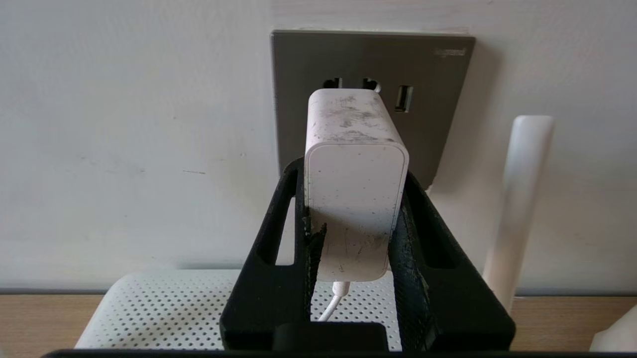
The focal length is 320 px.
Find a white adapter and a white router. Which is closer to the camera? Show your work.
White adapter: at (354, 179), depth ≈ 9.5 cm
White router: at (169, 308), depth ≈ 19.6 cm
Compare the depths: 9.5 < 19.6
Closer to the camera: white adapter
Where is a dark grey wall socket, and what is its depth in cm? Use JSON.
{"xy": [432, 64], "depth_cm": 14.1}
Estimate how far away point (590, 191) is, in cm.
20.3
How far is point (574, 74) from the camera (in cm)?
16.1
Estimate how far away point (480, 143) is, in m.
0.180
